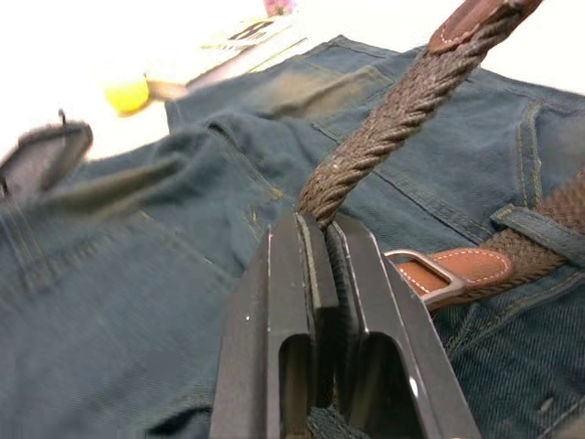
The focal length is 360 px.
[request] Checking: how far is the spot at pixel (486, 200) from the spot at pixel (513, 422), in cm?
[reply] About 12.4 centimetres, straight-line.
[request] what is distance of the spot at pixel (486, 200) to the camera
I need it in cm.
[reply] The camera is 21.5 centimetres from the spot at pixel (486, 200).
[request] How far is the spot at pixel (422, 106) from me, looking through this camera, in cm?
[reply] 8.0 centimetres from the camera.
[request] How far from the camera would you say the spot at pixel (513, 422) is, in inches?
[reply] Roughly 5.2 inches.
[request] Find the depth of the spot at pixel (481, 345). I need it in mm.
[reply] Estimated at 154 millimetres.
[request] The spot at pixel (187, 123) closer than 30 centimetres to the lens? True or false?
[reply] False.
